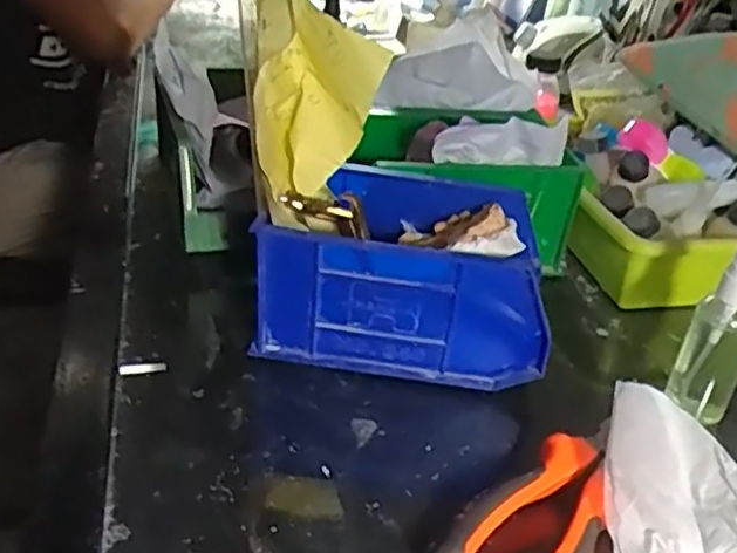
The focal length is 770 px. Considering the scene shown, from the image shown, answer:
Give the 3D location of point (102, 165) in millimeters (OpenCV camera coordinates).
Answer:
(-224, -93, 658)

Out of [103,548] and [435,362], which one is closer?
[103,548]

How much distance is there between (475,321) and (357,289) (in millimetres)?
68

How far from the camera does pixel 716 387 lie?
429 mm

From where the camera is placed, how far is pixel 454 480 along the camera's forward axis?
38.5 centimetres

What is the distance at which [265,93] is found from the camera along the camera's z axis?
40.5cm

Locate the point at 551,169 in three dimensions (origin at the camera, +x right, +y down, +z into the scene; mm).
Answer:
(124, -72, 517)

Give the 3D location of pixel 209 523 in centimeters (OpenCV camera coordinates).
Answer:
(-7.3, 11.3, 35.6)

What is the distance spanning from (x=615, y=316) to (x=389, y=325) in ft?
0.606

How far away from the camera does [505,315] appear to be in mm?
424

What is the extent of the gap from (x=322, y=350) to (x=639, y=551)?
204 millimetres

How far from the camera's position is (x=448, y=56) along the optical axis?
1.926ft

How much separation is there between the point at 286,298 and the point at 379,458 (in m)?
0.106

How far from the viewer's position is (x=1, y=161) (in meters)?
1.136

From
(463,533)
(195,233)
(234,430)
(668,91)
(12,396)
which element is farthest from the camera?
(12,396)

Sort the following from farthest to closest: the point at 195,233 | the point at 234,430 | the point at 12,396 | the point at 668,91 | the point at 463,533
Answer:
the point at 12,396 → the point at 668,91 → the point at 195,233 → the point at 234,430 → the point at 463,533

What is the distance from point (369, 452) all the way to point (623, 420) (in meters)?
0.129

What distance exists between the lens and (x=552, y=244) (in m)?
0.551

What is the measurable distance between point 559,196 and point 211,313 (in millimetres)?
258

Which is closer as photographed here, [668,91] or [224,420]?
[224,420]

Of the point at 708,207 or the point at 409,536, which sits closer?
the point at 409,536

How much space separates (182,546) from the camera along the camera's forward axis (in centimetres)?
34.6

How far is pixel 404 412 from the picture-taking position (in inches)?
17.11
